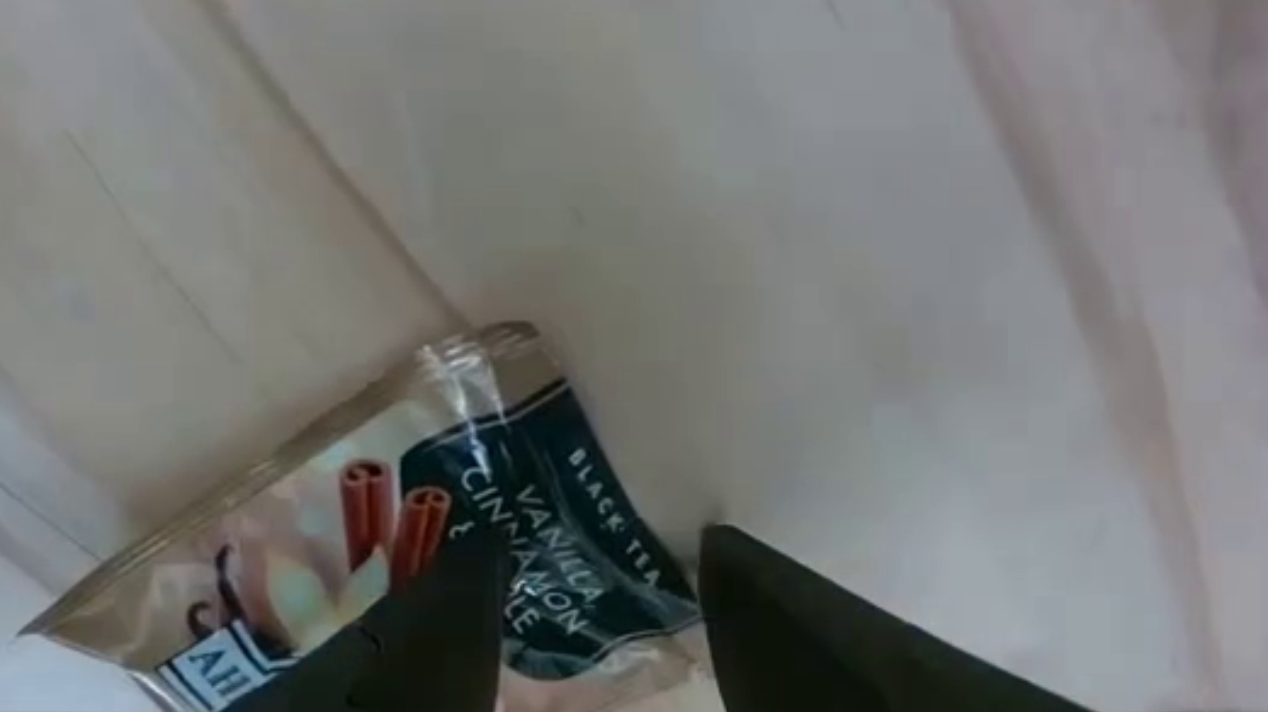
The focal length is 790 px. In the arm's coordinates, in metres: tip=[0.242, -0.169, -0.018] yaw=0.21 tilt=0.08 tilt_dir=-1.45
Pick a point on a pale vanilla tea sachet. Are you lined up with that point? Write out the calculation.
Pale vanilla tea sachet: pixel (389, 557)
Going straight down, the gripper lands at: (599, 551)
Gap right in the image ≈ -0.027 m
Gap up in the image ≈ 0.004 m
Image right, in the arm's axes = (cos(yaw), sin(yaw)) = (cos(0.21), sin(0.21)) = (0.978, 0.208)
Image up, in the arm's axes = (-sin(yaw), cos(yaw)) = (-0.208, 0.978)
Move = gap right × image right + gap up × image up = -0.027 × (0.978, 0.208) + 0.004 × (-0.208, 0.978) = (-0.027, -0.002) m
Target = tip + move = (0.242, -0.169) + (-0.027, -0.002) = (0.215, -0.171) m
Length of the move = √((-0.027)² + (-0.002)²) = 0.027 m
Lined up (within 0.02 m)? 0.027 ≥ 0.02, so no
